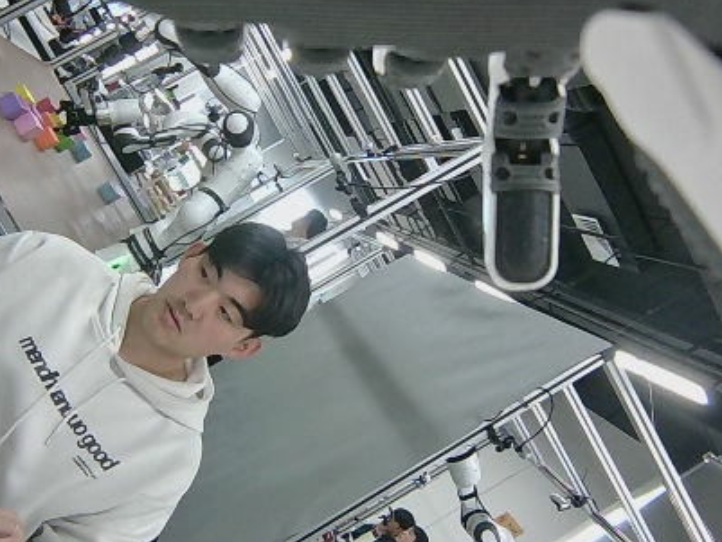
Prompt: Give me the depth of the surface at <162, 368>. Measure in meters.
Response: 1.36

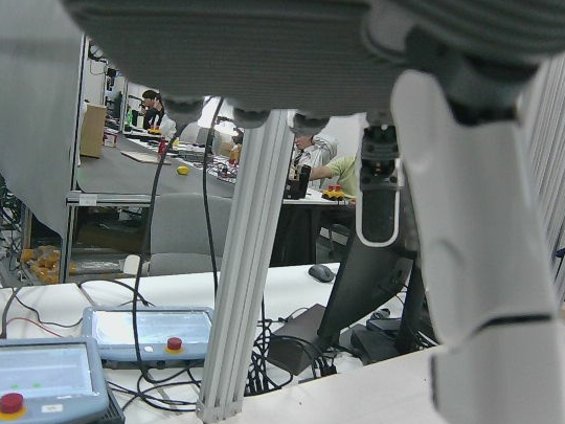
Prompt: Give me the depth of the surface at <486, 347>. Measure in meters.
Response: 0.08

